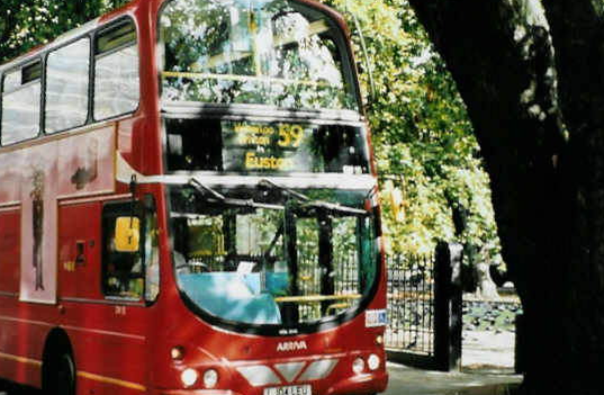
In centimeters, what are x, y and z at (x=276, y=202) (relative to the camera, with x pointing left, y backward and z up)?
(23, -925, -4)

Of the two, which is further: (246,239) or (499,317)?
(499,317)

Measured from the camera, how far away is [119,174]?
9329 mm

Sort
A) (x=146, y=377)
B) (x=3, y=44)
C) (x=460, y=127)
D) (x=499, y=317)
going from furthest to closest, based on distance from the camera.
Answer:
(x=3, y=44)
(x=460, y=127)
(x=499, y=317)
(x=146, y=377)

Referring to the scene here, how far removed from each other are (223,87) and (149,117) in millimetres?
751

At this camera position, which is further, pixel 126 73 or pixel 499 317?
pixel 499 317

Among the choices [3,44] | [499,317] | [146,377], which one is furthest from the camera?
[3,44]

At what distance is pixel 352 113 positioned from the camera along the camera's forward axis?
32.6 feet

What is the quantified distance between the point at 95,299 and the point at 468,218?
13218 mm

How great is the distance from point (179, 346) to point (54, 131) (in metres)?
3.29

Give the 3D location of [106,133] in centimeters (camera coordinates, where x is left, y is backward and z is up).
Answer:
(183, -964, 60)

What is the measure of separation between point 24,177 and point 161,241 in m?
3.46

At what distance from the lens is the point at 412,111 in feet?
65.4

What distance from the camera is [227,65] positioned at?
9.30 m

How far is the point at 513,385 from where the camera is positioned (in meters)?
11.9

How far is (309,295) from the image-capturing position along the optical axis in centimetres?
941

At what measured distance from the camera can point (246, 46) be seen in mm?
9544

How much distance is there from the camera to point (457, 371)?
44.9 ft

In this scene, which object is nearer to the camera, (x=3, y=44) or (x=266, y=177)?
(x=266, y=177)

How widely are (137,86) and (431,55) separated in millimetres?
11333

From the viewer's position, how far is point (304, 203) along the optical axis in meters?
9.40

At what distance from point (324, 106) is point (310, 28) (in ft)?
2.68

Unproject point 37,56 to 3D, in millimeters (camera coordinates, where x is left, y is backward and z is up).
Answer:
(2958, -11498, 1577)
